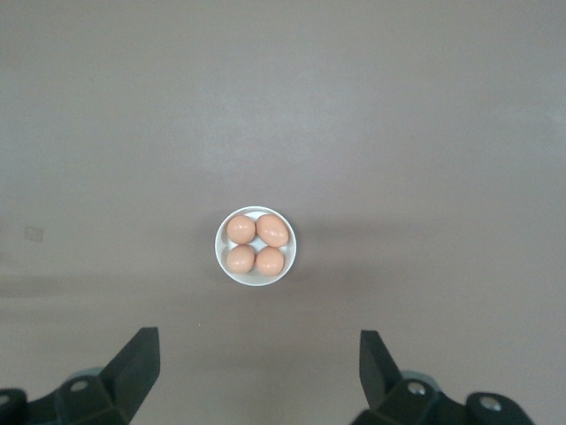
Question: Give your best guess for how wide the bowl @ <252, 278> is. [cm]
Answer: Around 12.0 centimetres.

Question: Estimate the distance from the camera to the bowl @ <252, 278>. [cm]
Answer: Around 51.5 centimetres.

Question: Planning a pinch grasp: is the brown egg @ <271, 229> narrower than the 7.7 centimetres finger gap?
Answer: Yep.

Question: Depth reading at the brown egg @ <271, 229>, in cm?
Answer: Around 50.2 centimetres.

